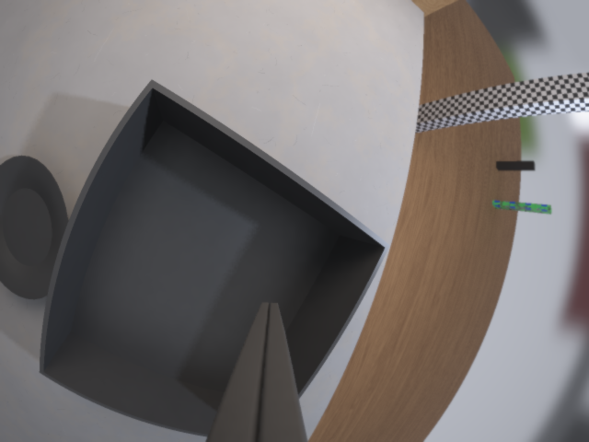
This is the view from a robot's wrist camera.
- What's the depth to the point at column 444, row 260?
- 179.3 cm
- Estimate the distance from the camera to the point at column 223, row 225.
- 24.2 cm
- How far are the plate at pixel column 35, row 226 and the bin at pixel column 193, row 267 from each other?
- 19.6 cm
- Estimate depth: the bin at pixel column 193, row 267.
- 23.3 cm
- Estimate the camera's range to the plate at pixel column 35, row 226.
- 14.9 cm
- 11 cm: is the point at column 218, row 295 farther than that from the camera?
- Yes
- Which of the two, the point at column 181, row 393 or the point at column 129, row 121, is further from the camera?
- The point at column 181, row 393
